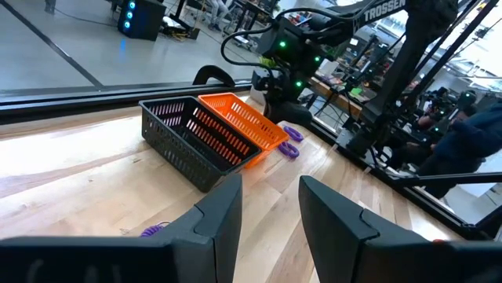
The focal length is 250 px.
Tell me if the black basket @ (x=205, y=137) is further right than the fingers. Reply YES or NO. NO
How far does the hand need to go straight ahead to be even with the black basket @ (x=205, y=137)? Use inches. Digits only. 12.1
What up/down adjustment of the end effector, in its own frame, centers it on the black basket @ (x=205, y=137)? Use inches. down by 3.1
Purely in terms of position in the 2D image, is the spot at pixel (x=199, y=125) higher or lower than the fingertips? higher
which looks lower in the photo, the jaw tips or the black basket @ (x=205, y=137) the jaw tips
